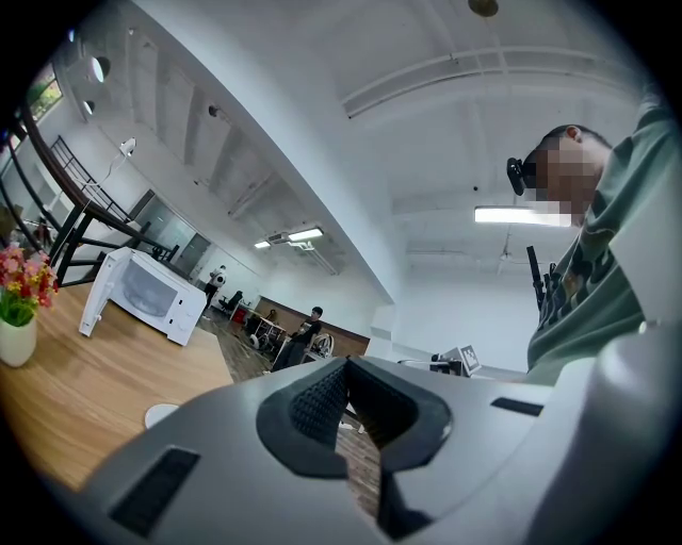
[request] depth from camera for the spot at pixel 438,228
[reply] 2371 mm
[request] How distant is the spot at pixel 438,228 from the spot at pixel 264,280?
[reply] 5990 mm
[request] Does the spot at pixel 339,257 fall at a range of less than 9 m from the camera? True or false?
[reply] True
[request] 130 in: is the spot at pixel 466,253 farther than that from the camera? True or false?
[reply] False
